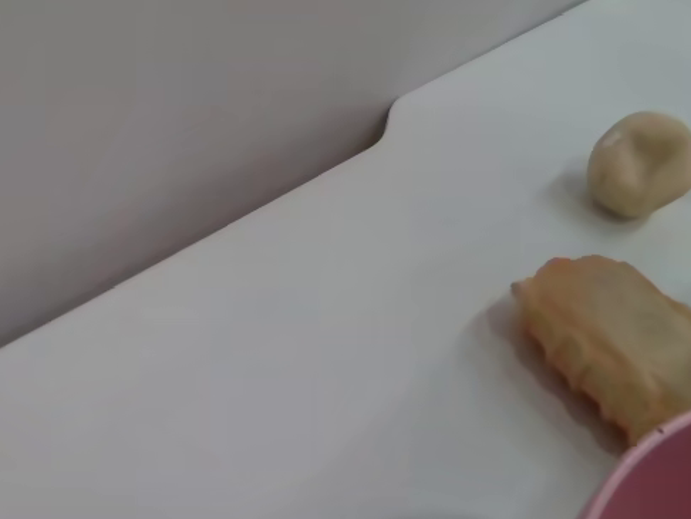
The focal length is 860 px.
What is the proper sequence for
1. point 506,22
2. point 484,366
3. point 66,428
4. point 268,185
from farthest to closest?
point 506,22, point 268,185, point 484,366, point 66,428

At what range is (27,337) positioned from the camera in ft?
1.214

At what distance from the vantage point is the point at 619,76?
0.634 m

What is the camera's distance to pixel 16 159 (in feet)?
1.124

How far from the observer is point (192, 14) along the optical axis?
14.67 inches

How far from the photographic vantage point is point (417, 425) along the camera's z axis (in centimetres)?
37.4

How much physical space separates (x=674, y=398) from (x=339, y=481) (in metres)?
0.141

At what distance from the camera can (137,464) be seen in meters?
0.335

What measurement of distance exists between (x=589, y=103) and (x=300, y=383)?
329 mm

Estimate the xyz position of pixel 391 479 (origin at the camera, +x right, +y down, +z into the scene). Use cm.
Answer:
(1.9, 8.9, 35.2)

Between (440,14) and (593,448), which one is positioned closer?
(593,448)

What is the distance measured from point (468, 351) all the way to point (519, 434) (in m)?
0.047

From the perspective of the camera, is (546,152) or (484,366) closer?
(484,366)

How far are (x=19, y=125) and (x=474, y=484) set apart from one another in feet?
0.759

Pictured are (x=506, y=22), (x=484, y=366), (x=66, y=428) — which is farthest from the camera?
(x=506, y=22)

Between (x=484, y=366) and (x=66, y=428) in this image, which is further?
(x=484, y=366)

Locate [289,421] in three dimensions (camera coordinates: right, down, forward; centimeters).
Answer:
(-2.4, 6.8, 36.3)

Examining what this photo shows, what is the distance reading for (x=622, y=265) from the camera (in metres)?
0.414

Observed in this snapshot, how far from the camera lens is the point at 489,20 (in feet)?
1.973

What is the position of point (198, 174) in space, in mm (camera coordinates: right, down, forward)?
(-75, -44, 441)

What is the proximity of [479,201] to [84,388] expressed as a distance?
0.248 meters

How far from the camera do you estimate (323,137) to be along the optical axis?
516 millimetres

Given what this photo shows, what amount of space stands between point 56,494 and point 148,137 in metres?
0.164
